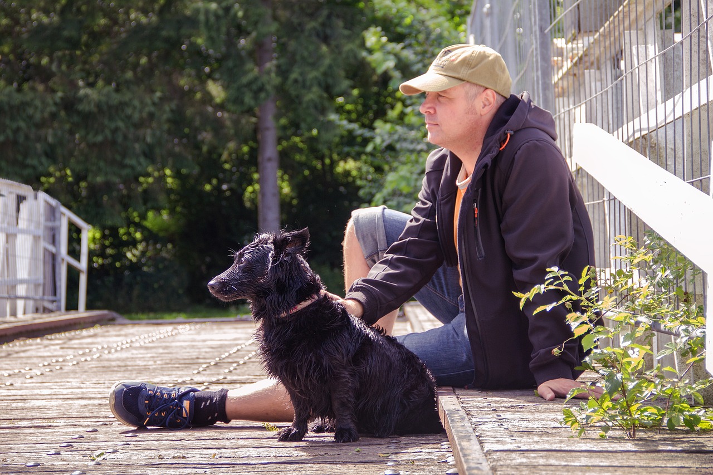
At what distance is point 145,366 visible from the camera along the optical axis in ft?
28.2

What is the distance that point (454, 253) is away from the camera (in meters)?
5.45

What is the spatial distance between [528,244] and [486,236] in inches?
10.5

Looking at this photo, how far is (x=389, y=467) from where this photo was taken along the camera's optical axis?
3.91 metres

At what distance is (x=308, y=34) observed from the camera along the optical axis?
28.5 m

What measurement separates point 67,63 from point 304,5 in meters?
5.02

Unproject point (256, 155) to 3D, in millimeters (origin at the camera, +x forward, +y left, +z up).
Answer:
(33812, 2391, 1971)

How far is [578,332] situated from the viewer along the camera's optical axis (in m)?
3.49

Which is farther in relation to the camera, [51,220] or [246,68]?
[246,68]

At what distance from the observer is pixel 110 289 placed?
98.5 ft

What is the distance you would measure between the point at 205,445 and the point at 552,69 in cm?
320

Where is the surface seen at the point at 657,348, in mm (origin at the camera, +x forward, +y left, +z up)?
(5512, -1171, -434)

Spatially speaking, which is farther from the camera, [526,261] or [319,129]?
[319,129]

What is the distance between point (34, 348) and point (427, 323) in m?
3.00

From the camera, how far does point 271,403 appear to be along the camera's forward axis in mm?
5289

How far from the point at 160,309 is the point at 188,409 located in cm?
2524

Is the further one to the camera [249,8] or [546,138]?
[249,8]

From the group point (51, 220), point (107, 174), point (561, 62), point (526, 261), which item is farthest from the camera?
point (107, 174)

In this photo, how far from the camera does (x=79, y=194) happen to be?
28.7 m

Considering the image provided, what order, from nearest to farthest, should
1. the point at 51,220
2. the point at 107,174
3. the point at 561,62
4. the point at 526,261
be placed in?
the point at 526,261 → the point at 561,62 → the point at 51,220 → the point at 107,174

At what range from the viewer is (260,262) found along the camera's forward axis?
14.7ft

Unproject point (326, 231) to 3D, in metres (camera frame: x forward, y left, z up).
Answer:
(32.37, 0.70, 0.14)

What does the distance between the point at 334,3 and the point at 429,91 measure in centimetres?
2782
